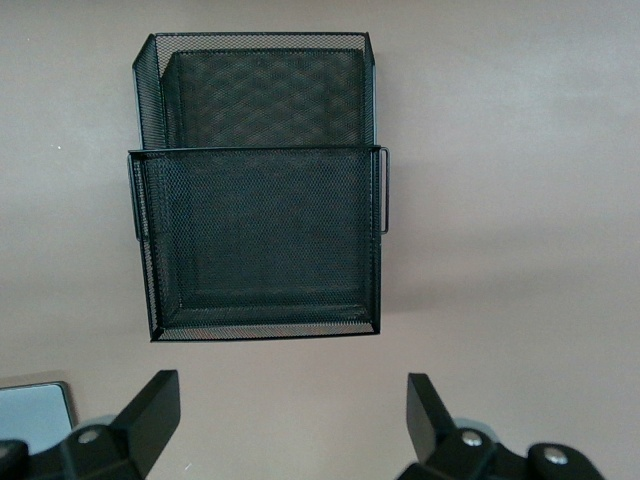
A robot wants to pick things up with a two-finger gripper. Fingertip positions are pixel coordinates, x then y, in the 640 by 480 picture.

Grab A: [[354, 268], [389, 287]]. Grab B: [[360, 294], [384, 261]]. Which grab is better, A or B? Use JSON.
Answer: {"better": "A", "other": "slips"}

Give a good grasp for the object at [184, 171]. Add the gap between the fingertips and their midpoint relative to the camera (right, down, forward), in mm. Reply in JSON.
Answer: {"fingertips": [[235, 131], [243, 171]], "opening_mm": 41, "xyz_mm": [-87, -94, 405]}

